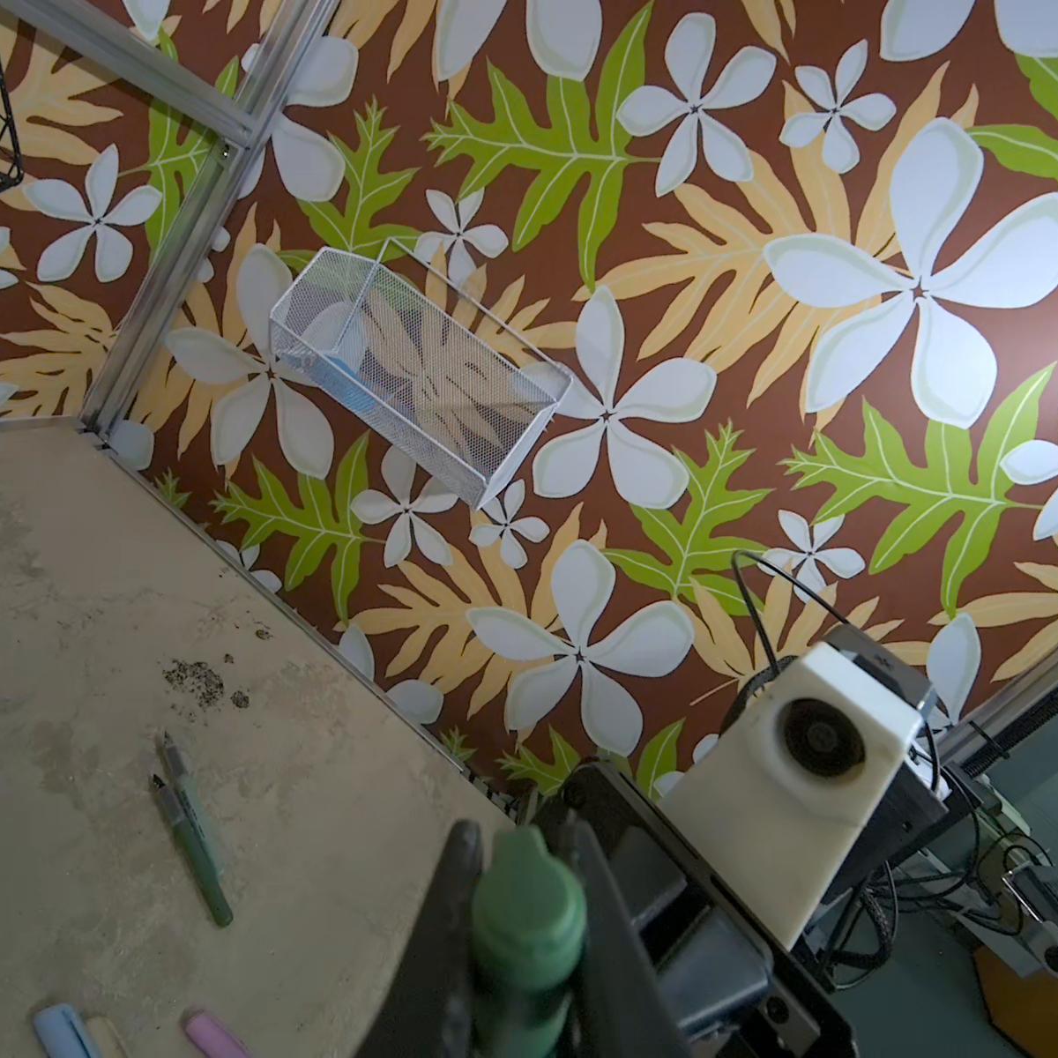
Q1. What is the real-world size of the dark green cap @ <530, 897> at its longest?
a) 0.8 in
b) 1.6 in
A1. a) 0.8 in

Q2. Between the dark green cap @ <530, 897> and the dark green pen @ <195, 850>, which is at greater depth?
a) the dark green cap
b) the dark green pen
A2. b) the dark green pen

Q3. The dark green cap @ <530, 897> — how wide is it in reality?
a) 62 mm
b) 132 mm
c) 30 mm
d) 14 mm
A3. d) 14 mm

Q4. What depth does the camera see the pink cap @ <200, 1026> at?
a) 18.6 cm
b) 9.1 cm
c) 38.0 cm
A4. c) 38.0 cm

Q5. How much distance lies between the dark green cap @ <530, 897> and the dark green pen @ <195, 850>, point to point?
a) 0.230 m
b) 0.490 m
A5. b) 0.490 m

